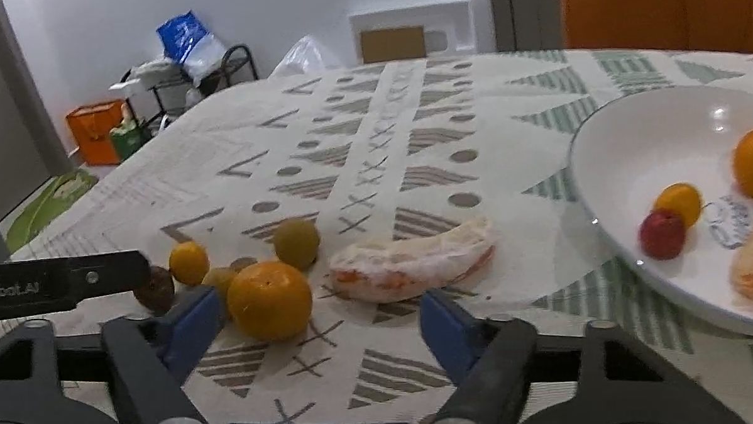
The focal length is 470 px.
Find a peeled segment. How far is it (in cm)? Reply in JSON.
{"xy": [366, 270], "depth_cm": 21.7}
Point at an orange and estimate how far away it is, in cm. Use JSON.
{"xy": [268, 295], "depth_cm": 20.2}
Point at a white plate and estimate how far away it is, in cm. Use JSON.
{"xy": [652, 139], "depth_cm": 23.5}
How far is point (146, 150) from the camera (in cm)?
48.2
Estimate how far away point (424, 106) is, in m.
0.394
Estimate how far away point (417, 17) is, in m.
1.608
